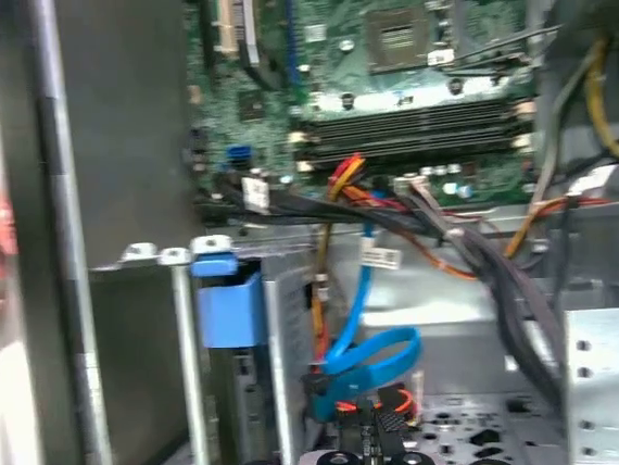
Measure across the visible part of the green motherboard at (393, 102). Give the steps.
True span: about 23.8 cm
Edges: (191, 102), (529, 102)
Span in pixels = 529 - 191 = 338 px
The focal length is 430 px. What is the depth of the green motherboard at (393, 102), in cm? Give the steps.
Distance = focal length * true span / span in pixels = 430 * 23.8 / 338 = 30.3 cm
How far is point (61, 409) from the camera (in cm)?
18.1
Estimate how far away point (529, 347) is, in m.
0.20
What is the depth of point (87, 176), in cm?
19.9
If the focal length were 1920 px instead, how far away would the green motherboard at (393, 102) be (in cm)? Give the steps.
Distance = focal length * true span / span in pixels = 1920 * 23.8 / 338 = 135.2 cm
